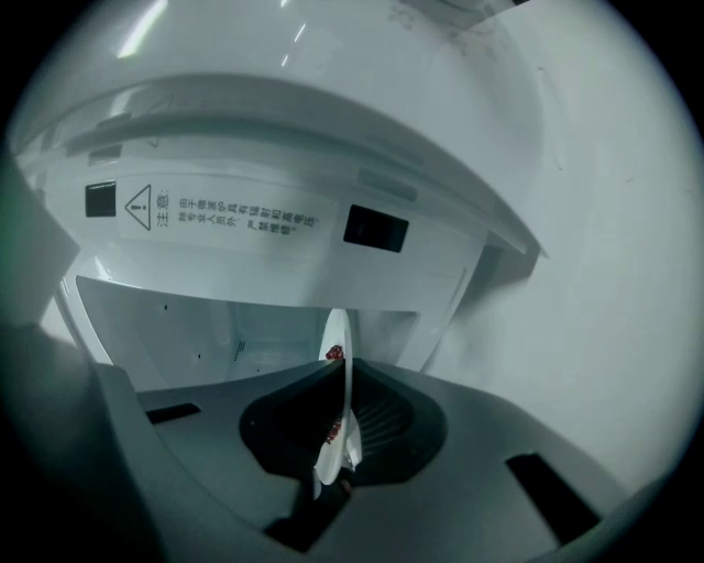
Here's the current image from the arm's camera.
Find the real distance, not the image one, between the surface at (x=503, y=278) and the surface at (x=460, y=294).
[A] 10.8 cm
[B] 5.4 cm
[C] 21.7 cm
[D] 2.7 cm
D
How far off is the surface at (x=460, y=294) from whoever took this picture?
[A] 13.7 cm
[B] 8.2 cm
B
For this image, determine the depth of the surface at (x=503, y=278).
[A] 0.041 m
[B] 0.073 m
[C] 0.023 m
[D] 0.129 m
B
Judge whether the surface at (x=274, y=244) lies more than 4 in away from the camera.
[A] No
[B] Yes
A
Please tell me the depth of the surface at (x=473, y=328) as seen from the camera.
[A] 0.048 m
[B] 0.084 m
B
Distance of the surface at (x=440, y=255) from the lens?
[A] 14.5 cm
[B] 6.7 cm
B
